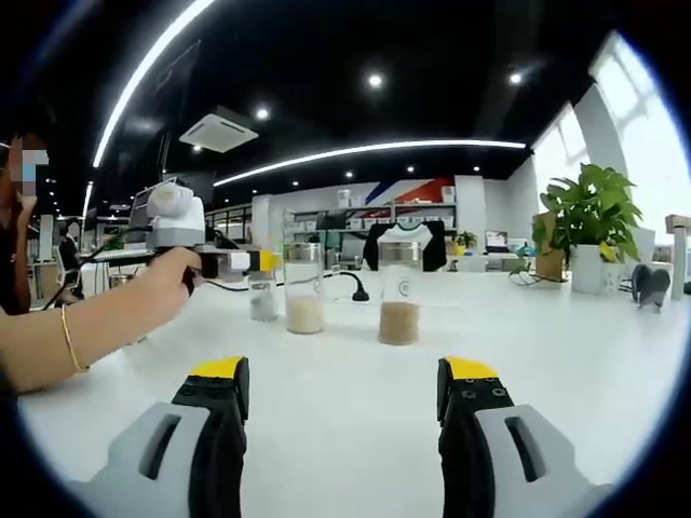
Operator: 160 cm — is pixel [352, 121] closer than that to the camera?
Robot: No.
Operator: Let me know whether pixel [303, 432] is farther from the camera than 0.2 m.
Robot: No.
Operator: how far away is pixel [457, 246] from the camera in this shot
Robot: Around 270.0 cm.
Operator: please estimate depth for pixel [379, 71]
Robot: Around 197.7 cm.
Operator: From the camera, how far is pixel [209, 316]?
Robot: Around 34.6 cm.
